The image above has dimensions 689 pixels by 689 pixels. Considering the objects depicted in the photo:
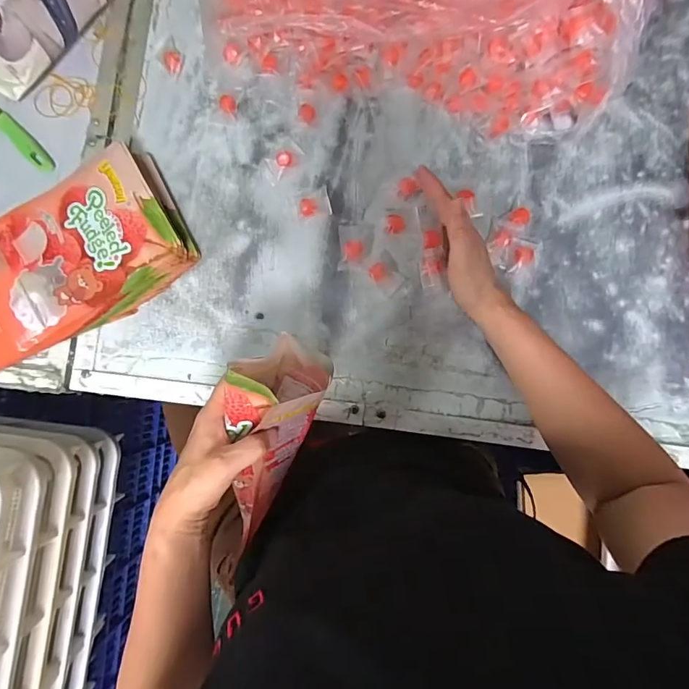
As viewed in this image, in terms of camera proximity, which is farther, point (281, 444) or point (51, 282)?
point (51, 282)

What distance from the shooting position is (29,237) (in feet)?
1.62

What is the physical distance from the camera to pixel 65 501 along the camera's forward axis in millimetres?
563

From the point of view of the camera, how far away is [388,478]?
49.9 cm

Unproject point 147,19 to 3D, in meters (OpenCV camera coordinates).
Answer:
(-0.260, -0.427, 0.543)

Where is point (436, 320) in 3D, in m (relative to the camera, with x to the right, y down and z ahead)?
(0.107, -0.029, 0.508)

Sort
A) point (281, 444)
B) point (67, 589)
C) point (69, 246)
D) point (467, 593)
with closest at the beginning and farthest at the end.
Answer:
point (281, 444), point (467, 593), point (69, 246), point (67, 589)

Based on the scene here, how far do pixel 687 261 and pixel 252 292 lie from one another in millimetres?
515

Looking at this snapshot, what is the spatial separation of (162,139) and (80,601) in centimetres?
66.6

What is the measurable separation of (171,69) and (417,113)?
1.048ft

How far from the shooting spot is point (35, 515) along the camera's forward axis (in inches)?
19.77

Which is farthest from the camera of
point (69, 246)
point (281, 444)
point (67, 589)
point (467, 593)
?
point (67, 589)

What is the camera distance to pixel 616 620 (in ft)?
1.23

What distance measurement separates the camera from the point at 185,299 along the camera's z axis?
523mm

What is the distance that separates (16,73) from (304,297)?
17.35 inches

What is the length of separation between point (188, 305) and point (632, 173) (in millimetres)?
559

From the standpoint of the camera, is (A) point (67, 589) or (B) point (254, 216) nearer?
(B) point (254, 216)

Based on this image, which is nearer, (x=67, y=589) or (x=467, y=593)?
(x=467, y=593)

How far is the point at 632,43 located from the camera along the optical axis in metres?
0.45

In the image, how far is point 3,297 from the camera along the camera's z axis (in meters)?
0.49

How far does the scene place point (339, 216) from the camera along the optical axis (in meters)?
0.52

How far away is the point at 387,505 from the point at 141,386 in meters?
0.32

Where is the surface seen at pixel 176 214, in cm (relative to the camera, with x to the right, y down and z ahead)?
(-20.5, -15.9, 51.3)
